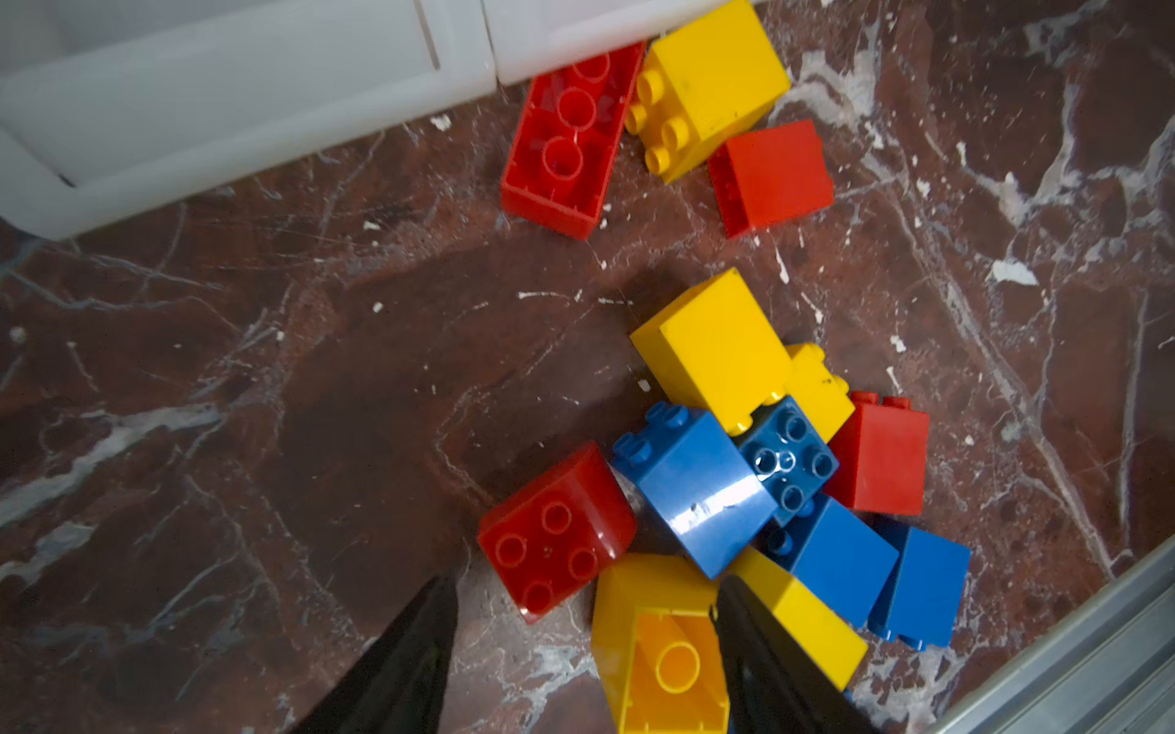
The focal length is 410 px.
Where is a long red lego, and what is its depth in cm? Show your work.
Location: (557, 177)
Opposite edges: (521, 116), (619, 142)
Span in pixels = sqrt((619 - 521)^2 + (142 - 116)^2) = 101 px
Physical span: about 3.2 cm
Depth = focal length * physical span / span in pixels = 410 * 3.2 / 101 = 13.0 cm
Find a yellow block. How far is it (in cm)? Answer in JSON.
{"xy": [826, 638], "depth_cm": 11.5}
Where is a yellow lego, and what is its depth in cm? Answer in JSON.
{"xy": [712, 80], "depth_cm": 13.0}
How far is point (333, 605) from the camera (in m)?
0.135
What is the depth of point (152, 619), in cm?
12.5
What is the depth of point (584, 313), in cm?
15.3
